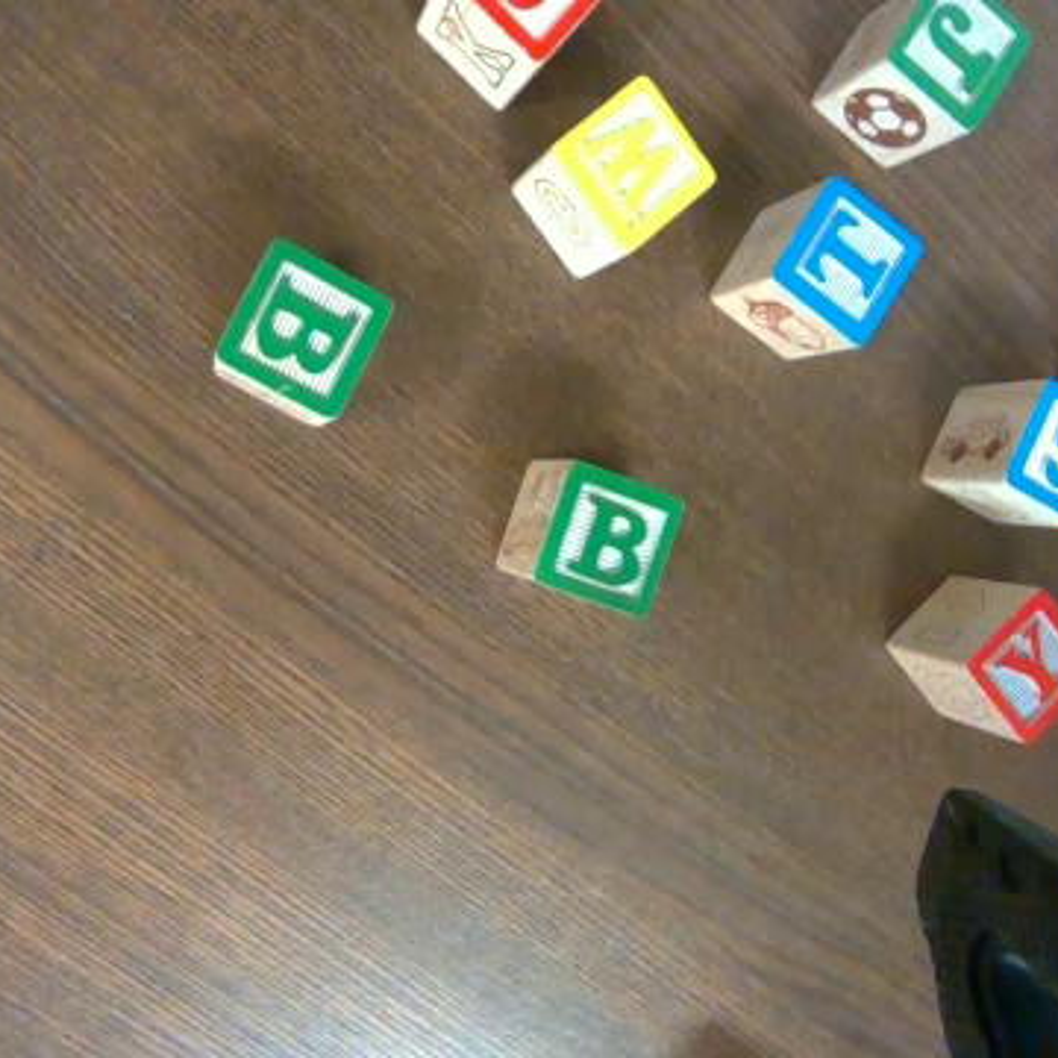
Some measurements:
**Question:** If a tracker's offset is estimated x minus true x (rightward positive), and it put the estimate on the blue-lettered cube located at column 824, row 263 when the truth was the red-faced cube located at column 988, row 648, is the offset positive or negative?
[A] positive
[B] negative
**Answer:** [B] negative

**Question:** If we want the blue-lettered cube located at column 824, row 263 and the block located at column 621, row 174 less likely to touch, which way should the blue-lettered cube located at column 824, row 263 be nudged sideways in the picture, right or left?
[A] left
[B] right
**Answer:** [B] right

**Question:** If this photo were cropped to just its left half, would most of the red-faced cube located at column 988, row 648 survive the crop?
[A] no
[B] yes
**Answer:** [A] no

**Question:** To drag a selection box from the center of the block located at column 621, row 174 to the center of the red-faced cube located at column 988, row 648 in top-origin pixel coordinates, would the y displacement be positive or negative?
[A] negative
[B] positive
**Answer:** [B] positive

